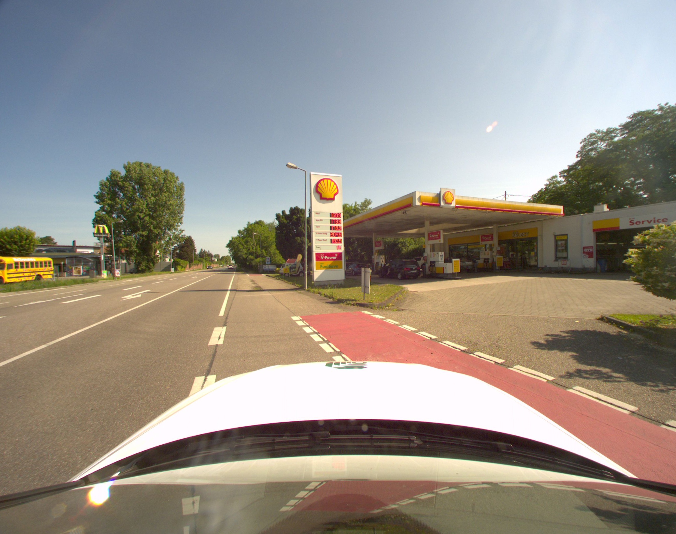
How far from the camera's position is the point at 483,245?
27.9 m

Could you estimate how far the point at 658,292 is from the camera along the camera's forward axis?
4.86 m

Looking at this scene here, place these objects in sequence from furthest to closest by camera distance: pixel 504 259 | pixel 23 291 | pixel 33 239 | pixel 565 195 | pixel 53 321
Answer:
1. pixel 565 195
2. pixel 33 239
3. pixel 504 259
4. pixel 23 291
5. pixel 53 321

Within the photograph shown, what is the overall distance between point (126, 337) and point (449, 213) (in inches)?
740

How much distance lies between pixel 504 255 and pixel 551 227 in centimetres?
442

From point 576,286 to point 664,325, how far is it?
857 cm

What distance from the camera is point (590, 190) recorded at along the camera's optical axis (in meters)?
40.9

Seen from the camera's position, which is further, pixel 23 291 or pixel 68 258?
pixel 68 258

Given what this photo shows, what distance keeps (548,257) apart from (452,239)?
1094 centimetres

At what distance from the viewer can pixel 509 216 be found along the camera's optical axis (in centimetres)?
2054

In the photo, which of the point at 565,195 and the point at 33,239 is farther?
the point at 565,195

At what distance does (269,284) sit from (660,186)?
144 feet

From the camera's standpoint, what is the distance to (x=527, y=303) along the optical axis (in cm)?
932

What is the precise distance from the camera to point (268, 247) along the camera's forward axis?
63.1m

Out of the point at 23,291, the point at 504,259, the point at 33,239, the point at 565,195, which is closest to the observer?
the point at 23,291

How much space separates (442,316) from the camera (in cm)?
759

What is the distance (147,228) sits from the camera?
55.8 metres

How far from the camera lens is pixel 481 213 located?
18489 millimetres

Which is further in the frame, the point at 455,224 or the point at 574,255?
the point at 455,224

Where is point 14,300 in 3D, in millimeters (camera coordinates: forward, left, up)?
(13315, 17296, -1808)

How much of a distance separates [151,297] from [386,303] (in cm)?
1130

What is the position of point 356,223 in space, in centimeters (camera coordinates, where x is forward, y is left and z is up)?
(2238, -122, 371)

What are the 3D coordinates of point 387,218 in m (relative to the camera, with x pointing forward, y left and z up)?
(19.40, -3.41, 3.59)
